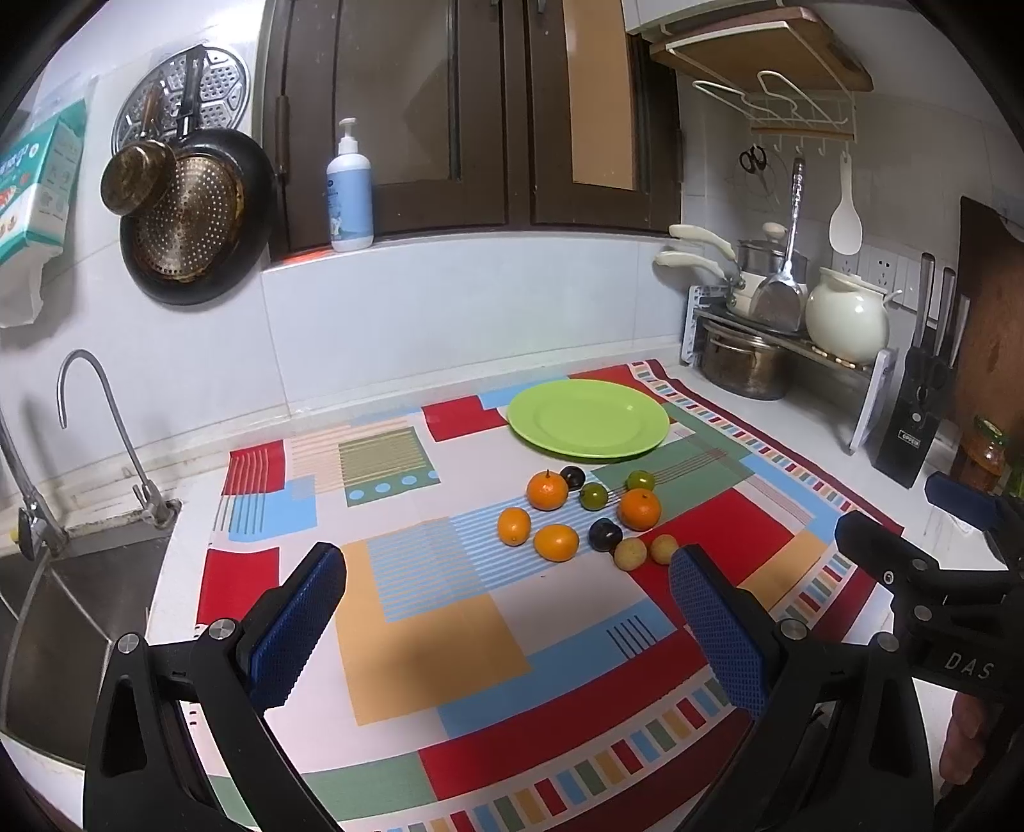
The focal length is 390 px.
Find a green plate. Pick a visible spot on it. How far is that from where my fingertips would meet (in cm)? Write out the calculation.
Where the fingertips would meet: at (506, 536), depth ≈ 13.1 cm
Green plate: at (570, 417), depth ≈ 54.1 cm
Forward = object depth - fingertip depth = 54.1 - 13.1 = 41.0 cm
Right of the fingertips ≈ 8.8 cm
Down from the fingertips ≈ -5.8 cm
Straight-line distance = sqrt(forward^2 + right^2 + down^2) = sqrt(41.0^2 + 8.8^2 + (-5.8)^2) = 42.3 cm
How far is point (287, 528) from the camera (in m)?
0.36
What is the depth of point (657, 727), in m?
0.19
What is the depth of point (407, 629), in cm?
26.6
